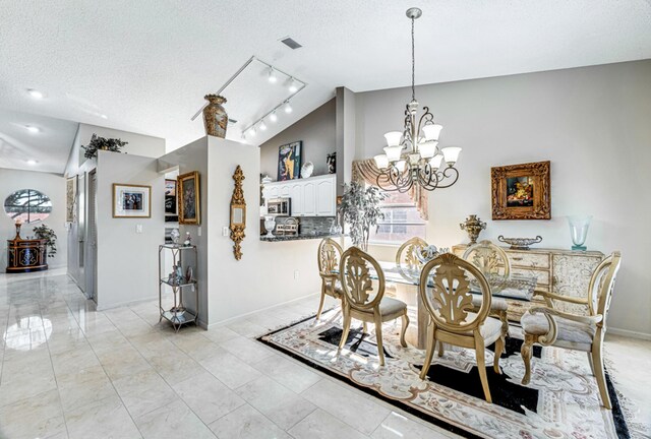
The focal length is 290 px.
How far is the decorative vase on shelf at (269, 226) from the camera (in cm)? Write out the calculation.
Endpoints: (270, 215), (267, 237)
Physical size ≈ 31.5 cm
Apparent size = √((270 − 267)² + (237 − 215)²) = 22 px
Depth = focal length × physical size ÷ apparent size = 290 × 31.5 ÷ 22 = 415.2 cm
